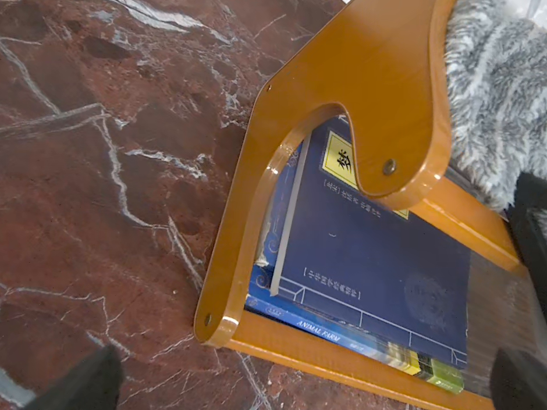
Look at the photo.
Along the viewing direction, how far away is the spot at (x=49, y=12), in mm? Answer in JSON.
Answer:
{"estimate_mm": 248}
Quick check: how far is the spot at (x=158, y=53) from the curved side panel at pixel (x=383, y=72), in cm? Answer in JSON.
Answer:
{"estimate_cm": 18.4}
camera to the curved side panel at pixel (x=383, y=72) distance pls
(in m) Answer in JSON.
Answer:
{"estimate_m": 0.168}
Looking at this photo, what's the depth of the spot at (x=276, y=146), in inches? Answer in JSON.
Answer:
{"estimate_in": 9.1}
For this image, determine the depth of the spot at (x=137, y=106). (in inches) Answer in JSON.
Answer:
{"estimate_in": 10.4}
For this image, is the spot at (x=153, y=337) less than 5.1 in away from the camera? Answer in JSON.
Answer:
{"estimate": false}
